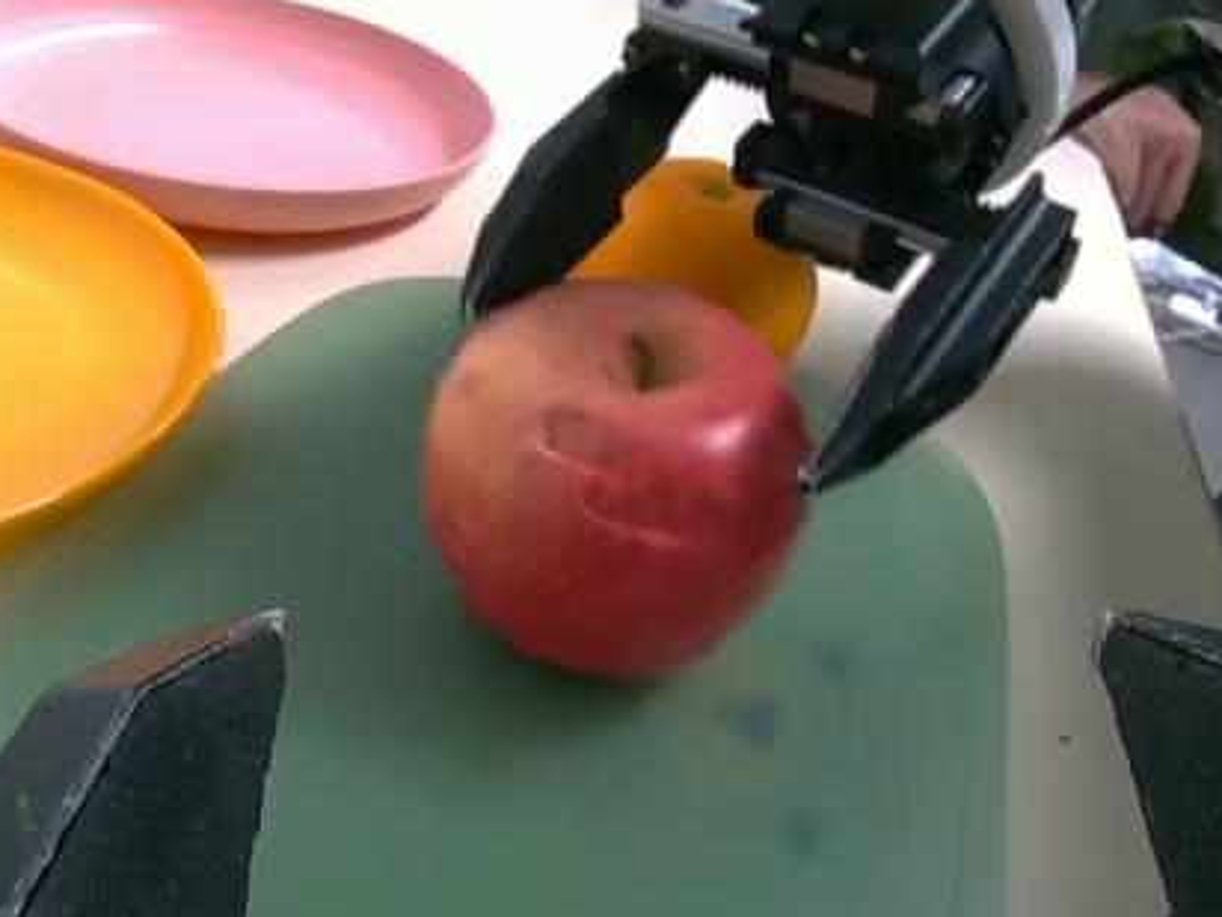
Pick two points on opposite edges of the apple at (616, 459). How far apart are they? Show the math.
Physical size ≈ 7.8 cm
Edge pixels: (616, 283), (616, 675)
Size in the image = 675 − 283 = 392 px
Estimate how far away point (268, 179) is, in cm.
40.6
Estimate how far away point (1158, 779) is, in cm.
9.2
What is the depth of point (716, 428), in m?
0.211
